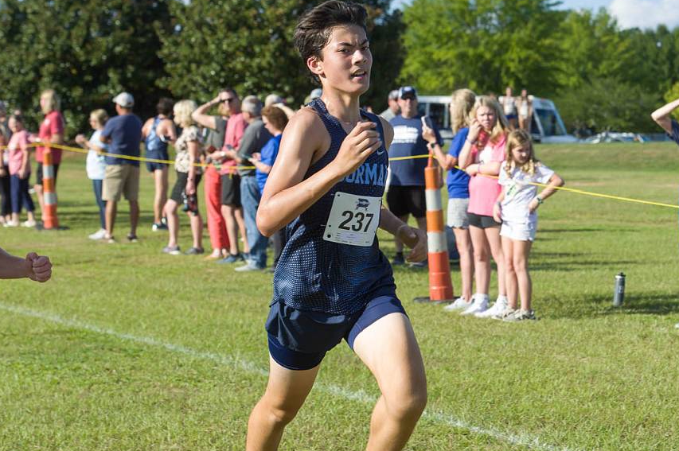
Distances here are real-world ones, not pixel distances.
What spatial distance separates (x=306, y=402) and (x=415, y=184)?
6.28 metres

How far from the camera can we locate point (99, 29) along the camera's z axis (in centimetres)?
4579

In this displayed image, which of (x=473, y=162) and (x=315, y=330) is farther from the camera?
(x=473, y=162)

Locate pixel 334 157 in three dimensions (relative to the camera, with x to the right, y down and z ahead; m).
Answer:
(-0.02, -0.26, 3.97)

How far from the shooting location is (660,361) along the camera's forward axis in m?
7.37

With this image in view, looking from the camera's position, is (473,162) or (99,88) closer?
(473,162)

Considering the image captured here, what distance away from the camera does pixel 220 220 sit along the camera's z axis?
531 inches

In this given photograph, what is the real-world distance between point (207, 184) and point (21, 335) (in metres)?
5.57

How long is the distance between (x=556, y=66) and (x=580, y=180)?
31.7 metres

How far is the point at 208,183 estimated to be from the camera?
13.7m

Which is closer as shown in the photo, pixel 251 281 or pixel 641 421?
pixel 641 421

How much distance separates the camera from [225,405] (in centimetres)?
619

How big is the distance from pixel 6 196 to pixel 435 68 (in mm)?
49976

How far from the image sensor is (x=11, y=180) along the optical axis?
17723 mm

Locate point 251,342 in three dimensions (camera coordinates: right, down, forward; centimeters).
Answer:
(-69, 92, 806)

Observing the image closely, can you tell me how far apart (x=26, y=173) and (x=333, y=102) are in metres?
14.2

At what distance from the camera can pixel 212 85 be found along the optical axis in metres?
42.7

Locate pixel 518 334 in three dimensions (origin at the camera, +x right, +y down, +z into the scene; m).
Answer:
(1.48, 0.90, 8.45)

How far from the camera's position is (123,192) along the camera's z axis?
607 inches

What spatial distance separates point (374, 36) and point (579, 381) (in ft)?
123

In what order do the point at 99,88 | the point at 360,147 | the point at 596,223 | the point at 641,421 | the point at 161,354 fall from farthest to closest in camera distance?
the point at 99,88 > the point at 596,223 > the point at 161,354 > the point at 641,421 > the point at 360,147

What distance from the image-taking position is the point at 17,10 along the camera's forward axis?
48.3 meters

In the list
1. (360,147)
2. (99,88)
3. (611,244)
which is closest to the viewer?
(360,147)
